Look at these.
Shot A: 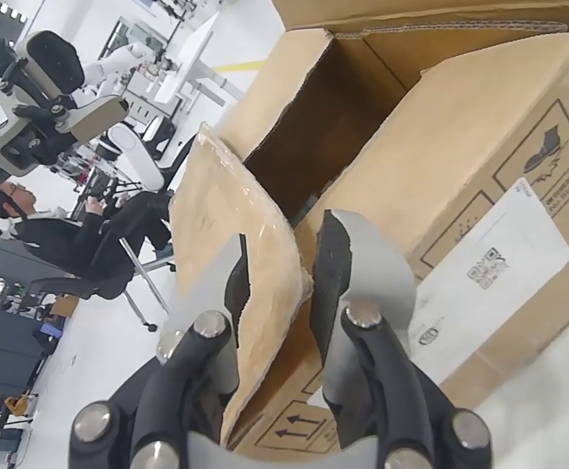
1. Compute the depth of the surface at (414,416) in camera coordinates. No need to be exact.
Approximately 6 centimetres
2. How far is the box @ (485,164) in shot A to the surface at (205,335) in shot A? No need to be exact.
Approximately 12 centimetres
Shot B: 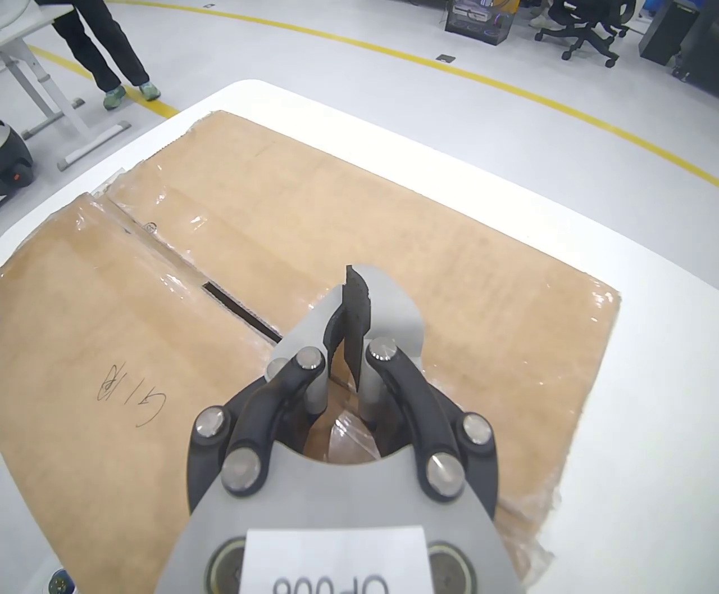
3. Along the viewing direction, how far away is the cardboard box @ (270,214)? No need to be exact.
Approximately 17 centimetres
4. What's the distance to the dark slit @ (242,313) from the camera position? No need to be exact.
Approximately 14 centimetres
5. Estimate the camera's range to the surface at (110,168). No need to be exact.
Approximately 45 centimetres
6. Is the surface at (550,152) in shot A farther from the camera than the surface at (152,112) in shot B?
No
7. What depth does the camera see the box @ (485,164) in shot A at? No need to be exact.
Approximately 13 centimetres
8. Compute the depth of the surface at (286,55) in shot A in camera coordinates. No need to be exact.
Approximately 29 centimetres
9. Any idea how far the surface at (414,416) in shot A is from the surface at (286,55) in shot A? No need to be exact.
Approximately 30 centimetres
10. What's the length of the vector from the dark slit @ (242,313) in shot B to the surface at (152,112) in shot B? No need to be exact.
Approximately 223 centimetres
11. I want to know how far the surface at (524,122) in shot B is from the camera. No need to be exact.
Approximately 149 centimetres
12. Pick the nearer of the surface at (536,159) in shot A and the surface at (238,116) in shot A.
The surface at (536,159) in shot A
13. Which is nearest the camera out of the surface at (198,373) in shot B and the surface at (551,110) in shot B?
The surface at (198,373) in shot B
